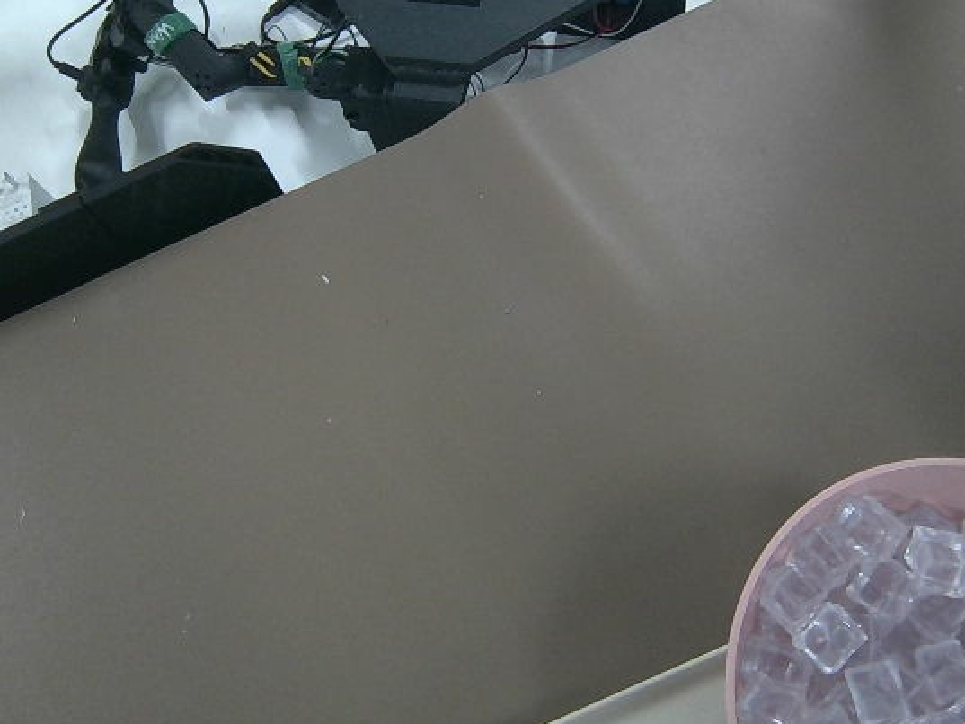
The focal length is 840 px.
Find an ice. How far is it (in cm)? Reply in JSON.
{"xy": [831, 636], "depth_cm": 36.4}
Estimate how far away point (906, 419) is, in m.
0.471
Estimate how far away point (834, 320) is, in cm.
49.9
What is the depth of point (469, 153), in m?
0.568
